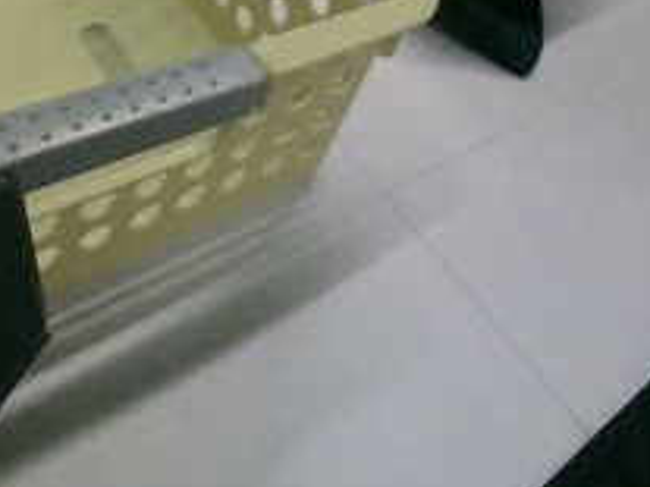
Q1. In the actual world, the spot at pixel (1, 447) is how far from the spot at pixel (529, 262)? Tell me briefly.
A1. Between the spot at pixel (1, 447) and the spot at pixel (529, 262), the distance is 180 millimetres.

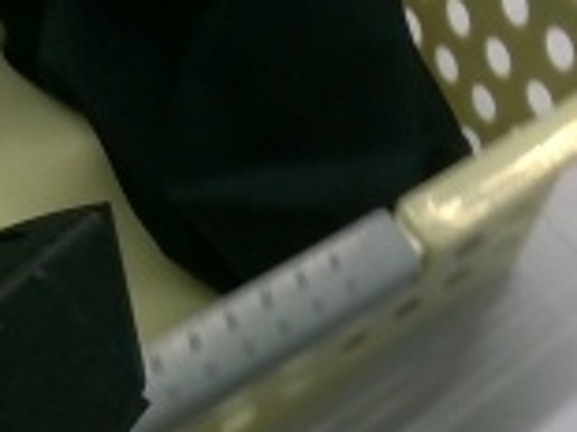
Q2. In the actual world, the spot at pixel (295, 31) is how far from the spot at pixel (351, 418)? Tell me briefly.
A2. Between the spot at pixel (295, 31) and the spot at pixel (351, 418), the distance is 90 millimetres.

